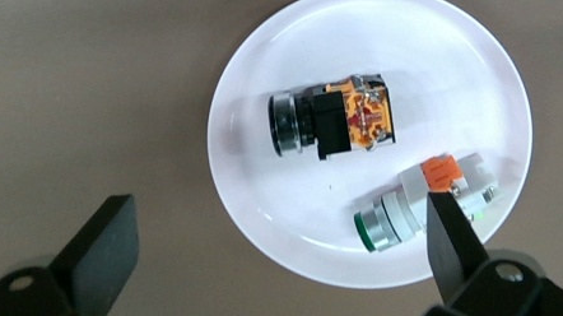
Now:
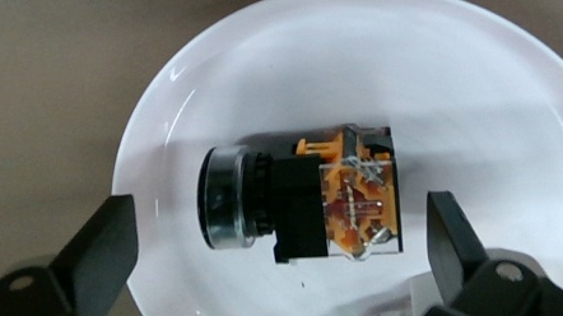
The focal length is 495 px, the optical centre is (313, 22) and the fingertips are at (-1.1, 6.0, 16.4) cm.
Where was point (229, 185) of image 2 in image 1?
[289, 113]
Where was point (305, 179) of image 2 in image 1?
[335, 104]
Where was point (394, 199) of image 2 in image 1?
[388, 110]
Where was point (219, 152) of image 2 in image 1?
[277, 97]
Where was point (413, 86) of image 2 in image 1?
[392, 45]
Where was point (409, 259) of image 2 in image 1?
[400, 149]
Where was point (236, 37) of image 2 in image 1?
[279, 27]
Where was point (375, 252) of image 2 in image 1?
[379, 145]
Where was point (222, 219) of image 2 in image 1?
[286, 134]
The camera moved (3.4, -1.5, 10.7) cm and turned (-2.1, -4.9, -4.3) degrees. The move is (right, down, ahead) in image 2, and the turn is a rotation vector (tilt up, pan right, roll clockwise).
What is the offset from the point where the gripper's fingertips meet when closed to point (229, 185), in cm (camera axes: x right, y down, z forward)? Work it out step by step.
Same point in image 1: (289, 113)
Lens distortion: small
Without the rotation = (289, 113) rotated by (2.1, 4.9, 4.3) degrees = (325, 94)
Parallax in x = 325 − 229 = 96 px
Pixels from centre = 325 − 313 = 12 px
Depth = (focal length × move right − pixels from centre × move ahead) / parallax = (495 × 3.4 − 12 × 10.7) / 96 = (1683 − 128.4) / 96 = 1554.6 / 96 = 16.2 cm
Right of the camera = (x − centre x) × depth / focal length = (229 − 313) × 16.2 / 495 = -2.7 cm
Down from the camera = (y − centre y) × depth / focal length = (185 − 22) × 16.2 / 495 = 5.3 cm
From the fingertips = (right, down, depth) − fingertips = (-2.7, 5.3, 16.2) − (-1.1, 6.0, 16.4) = (-1.6, -0.7, -0.2) cm
Would the fingertips close on that exact spot? yes
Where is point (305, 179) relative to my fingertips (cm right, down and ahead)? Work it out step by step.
Same point in image 1: (335, 104)
Lens distortion: small
Without the rotation = (335, 104) rotated by (2.1, 4.9, 4.3) degrees = (372, 89)
Parallax in y = 89 − 179 = -90 px
Pixels from centre = 89 − 22 = 67 px
Depth = (focal length × move down − pixels from centre × move ahead) / parallax = (495 × (-1.5) − 67 × 10.7) / (-90) = (-742.5 − 716.9) / (-90) = -1459.4 / (-90) = 16.2 cm
Right of the camera = (x − centre x) × depth / focal length = (305 − 313) × 16.2 / 495 = -0.3 cm
Down from the camera = (y − centre y) × depth / focal length = (179 − 22) × 16.2 / 495 = 5.1 cm
From the fingertips = (right, down, depth) − fingertips = (-0.3, 5.1, 16.2) − (-1.1, 6.0, 16.4) = (0.8, -0.9, -0.2) cm
Would the fingertips close on that exact spot? yes
